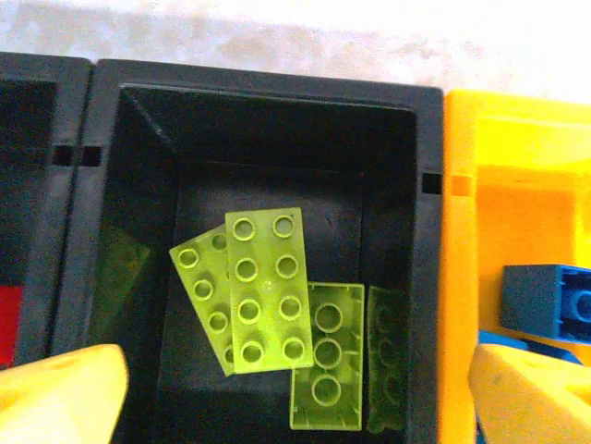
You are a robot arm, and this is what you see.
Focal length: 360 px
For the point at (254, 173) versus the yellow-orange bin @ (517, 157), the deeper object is the point at (254, 173).
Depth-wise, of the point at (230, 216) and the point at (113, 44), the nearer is the point at (230, 216).
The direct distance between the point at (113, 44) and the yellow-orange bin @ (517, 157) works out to 8.6 in.
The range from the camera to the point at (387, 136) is 5.7 in.
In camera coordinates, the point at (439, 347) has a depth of 4.5 in.
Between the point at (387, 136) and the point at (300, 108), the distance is 1.5 in.
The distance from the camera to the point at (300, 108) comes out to 5.0 in.
